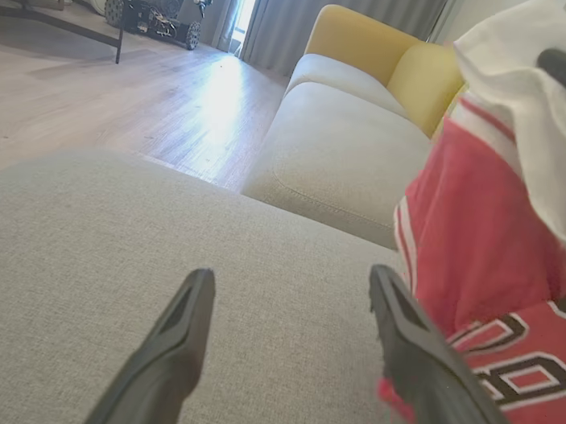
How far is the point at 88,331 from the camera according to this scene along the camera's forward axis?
236 millimetres

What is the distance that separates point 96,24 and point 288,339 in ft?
10.291

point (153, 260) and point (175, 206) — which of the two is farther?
point (175, 206)

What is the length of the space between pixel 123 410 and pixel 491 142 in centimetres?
20.3

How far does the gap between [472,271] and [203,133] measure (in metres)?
1.581

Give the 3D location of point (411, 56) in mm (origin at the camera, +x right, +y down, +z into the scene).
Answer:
(777, -933, 2425)

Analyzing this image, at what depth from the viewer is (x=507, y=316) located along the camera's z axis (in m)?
0.198

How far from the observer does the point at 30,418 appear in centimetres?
18.4

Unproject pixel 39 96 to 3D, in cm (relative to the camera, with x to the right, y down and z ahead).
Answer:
(-86.6, -41.1, 142.7)

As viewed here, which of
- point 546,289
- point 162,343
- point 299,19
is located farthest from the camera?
point 299,19

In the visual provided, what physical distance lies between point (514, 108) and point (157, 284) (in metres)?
0.248

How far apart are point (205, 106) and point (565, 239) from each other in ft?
6.493

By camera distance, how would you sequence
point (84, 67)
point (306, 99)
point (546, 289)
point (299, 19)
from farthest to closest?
point (299, 19)
point (84, 67)
point (306, 99)
point (546, 289)

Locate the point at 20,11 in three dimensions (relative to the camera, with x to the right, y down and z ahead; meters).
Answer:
(-1.371, -1.049, 2.110)

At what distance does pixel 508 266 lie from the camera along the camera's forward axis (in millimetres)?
199

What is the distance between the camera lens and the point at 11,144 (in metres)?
1.097

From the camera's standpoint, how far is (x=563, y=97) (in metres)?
0.181

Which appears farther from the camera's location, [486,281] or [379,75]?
[379,75]

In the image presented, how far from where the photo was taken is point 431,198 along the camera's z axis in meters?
0.226

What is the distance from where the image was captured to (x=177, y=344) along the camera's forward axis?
0.077 meters

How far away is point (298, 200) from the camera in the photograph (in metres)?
0.647

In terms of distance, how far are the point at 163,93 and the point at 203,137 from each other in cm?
47.4
